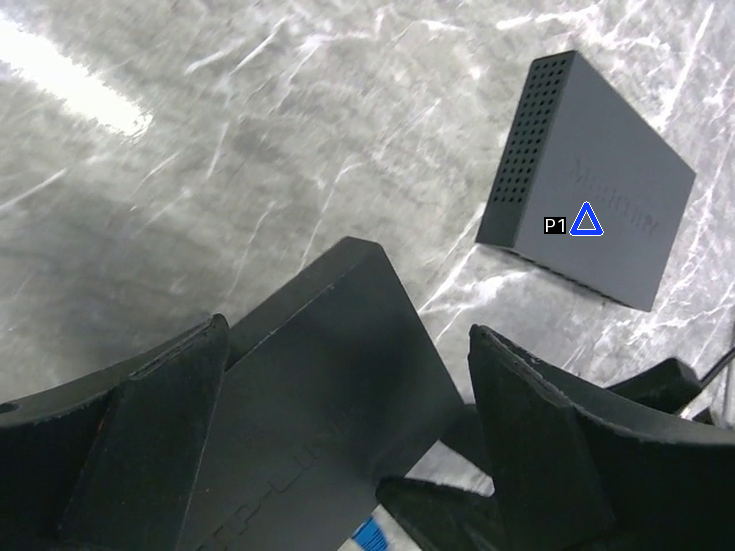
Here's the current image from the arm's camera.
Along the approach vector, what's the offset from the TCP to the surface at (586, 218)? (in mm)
98 mm forward.
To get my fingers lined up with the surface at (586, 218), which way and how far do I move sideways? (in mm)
My estimate is 123 mm to the right.
